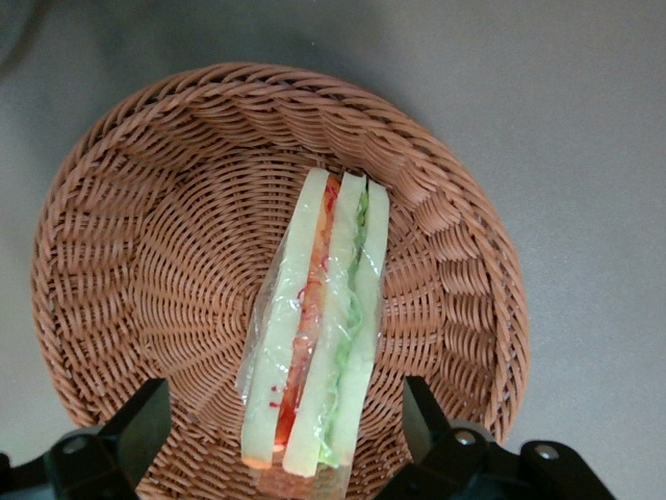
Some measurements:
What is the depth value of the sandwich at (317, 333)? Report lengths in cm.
The depth is 16.9 cm.
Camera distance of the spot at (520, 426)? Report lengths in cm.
Approximately 26.5 cm.
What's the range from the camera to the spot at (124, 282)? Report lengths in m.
About 0.282 m from the camera.
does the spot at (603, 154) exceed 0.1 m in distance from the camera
Yes
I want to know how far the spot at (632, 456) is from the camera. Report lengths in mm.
Maybe 256 mm.
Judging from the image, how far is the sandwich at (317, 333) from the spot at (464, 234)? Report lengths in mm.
Somewhere around 89 mm.
